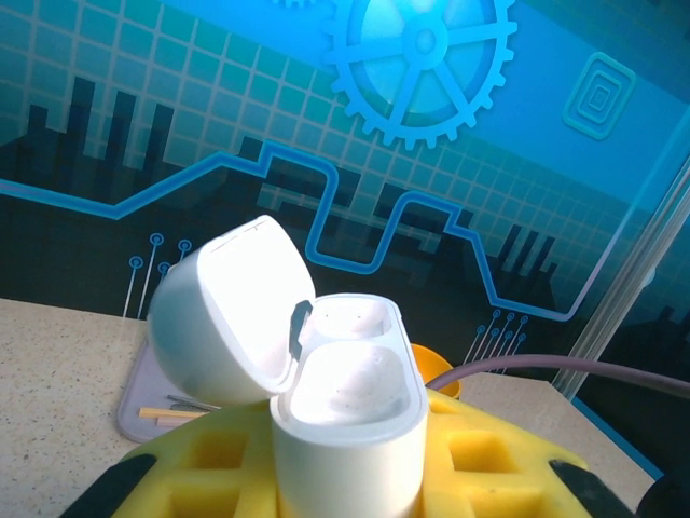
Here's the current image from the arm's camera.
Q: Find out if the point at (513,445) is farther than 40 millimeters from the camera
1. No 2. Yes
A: 2
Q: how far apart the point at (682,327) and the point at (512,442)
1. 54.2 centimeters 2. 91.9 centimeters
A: 2
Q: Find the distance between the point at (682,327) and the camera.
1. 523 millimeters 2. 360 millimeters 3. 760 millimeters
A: 3
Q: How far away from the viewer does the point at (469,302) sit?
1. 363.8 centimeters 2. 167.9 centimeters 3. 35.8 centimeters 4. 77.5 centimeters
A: 4
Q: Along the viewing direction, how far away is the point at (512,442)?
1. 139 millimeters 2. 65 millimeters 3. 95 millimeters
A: 2
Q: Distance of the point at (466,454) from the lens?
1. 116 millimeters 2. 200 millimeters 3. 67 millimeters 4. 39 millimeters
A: 3
